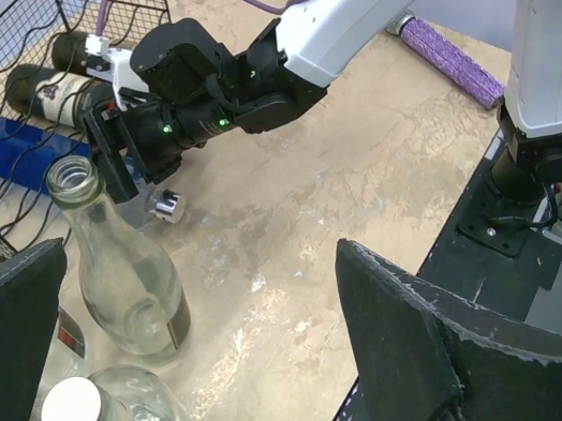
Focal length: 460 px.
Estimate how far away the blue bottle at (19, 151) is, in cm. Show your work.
True size ~ 7.2 cm
Edge pixels: (10, 179), (28, 125)
Size in the image = sqrt((28 - 10)**2 + (179 - 125)**2) = 57 px
Distance from the camera = focal length * true size / size in the image = 460 * 7.2 / 57 = 58.1 cm
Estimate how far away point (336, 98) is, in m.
0.692
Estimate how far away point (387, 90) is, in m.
0.695
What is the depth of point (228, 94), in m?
0.411
